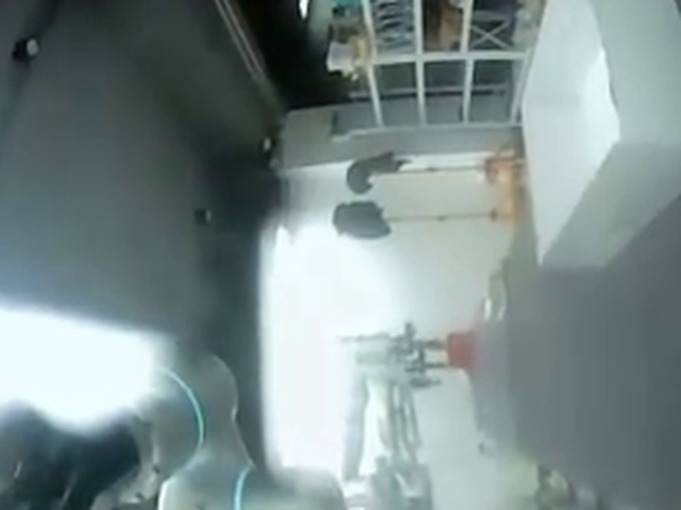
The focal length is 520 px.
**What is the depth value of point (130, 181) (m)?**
That's 3.733 m.

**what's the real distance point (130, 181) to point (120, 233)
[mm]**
Approximately 390 mm.

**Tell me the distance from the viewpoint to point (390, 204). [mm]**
Approximately 5113 mm.

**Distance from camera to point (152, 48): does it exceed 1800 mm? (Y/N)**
Y.

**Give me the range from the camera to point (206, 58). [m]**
4.412 m from the camera.

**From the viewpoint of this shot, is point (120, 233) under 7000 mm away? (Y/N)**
Y.

